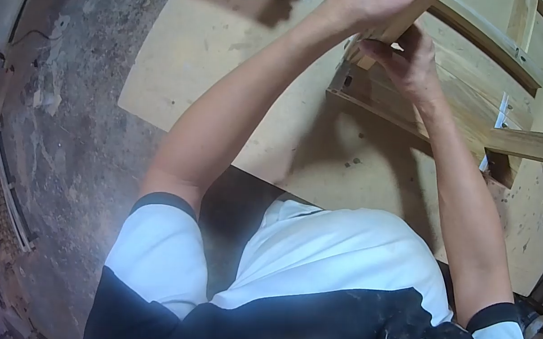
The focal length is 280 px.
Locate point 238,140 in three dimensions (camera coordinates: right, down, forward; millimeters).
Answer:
(-35, -30, 283)

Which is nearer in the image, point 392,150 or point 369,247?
point 369,247

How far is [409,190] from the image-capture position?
0.49m

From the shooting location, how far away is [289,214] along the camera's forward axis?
0.51 meters

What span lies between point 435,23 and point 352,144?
1.026 feet

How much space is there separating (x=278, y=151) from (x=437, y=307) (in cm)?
36.0

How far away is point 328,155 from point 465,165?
0.25 metres

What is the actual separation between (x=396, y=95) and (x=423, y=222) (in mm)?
272

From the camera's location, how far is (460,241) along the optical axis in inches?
11.15

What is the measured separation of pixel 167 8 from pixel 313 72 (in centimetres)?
33.3

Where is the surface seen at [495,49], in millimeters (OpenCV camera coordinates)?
(455, -275, 406)

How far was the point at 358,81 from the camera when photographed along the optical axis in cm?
43.5

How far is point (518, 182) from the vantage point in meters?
0.47

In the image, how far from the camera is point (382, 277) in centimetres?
25.0

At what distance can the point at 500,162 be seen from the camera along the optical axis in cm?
42.0

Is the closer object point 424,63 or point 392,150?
point 424,63

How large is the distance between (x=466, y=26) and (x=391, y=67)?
297 mm

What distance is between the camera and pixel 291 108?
488mm

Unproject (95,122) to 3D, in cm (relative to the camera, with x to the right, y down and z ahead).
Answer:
(-101.8, -27.5, 132.8)

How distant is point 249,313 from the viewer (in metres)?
0.20
